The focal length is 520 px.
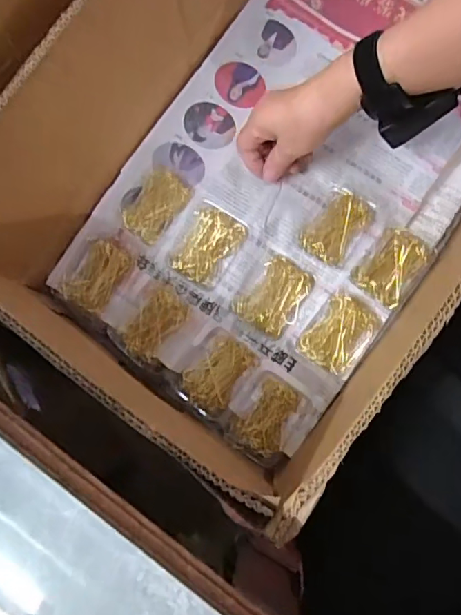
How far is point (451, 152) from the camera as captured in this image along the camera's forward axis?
524 millimetres

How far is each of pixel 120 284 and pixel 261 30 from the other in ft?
1.04

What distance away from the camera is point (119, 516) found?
269 millimetres

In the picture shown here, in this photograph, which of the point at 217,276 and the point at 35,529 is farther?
the point at 217,276

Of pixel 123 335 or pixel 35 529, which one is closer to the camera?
pixel 35 529

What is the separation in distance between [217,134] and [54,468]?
0.40m

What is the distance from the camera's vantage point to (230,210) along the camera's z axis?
0.53 m

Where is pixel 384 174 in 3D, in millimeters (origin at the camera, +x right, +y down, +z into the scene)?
(164, -140, 532)

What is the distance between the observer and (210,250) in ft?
1.71

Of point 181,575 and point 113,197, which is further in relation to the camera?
point 113,197

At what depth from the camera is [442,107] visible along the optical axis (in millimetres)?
433

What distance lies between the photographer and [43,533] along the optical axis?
265 mm

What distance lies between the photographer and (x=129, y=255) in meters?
0.54

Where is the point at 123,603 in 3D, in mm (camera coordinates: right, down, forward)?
(-48, 136, 251)

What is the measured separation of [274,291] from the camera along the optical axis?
52.4 centimetres

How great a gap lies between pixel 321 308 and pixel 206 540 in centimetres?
23.5

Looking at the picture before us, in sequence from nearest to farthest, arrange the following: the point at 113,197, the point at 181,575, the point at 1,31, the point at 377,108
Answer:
the point at 181,575, the point at 377,108, the point at 1,31, the point at 113,197

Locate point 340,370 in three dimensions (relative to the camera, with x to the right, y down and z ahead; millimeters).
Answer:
(108, 59, 498)

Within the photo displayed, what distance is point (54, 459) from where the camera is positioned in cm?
27.7

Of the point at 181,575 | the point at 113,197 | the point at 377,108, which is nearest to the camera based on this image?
the point at 181,575

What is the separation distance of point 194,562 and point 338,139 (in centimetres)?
43.4

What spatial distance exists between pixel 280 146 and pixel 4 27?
265mm

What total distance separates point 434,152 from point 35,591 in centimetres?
50.1
